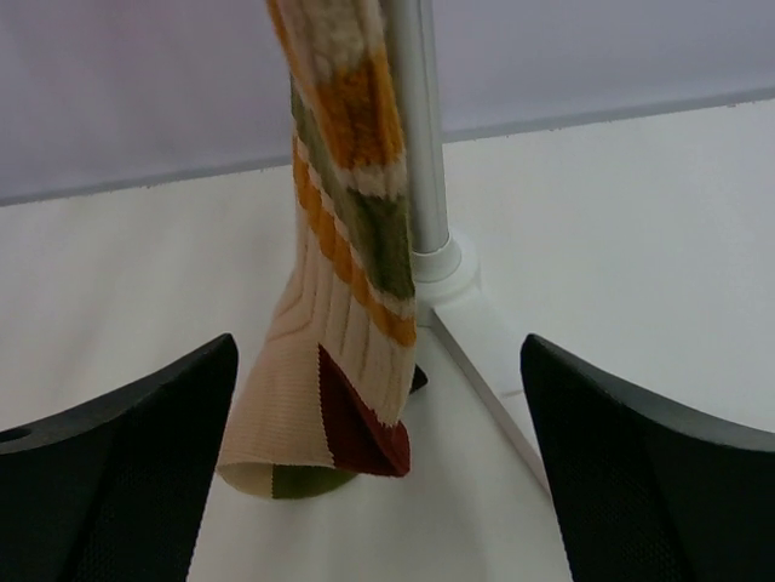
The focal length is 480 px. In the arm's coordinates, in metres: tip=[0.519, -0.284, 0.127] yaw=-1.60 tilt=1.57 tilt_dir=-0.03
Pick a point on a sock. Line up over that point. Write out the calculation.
Sock: at (316, 415)
Where the gripper would land: (377, 351)
Offset right in the image ≈ -0.026 m
Offset up in the image ≈ -0.008 m
Image right, in the arm's axes = (cos(yaw), sin(yaw)) = (cos(-1.60), sin(-1.60)) = (-0.029, -1.000)
Image up, in the arm's axes = (-sin(yaw), cos(yaw)) = (1.000, -0.029)
Move = offset right * image right + offset up * image up = -0.026 * (-0.029, -1.000) + (-0.008) * (1.000, -0.029) = (-0.007, 0.026) m
New position = tip + move = (0.519, -0.284) + (-0.007, 0.026) = (0.512, -0.258) m
Distance to move = sqrt((-0.007)^2 + 0.026^2) = 0.027 m
Already lined up (within 0.02 m)? 0.027 >= 0.02, so no
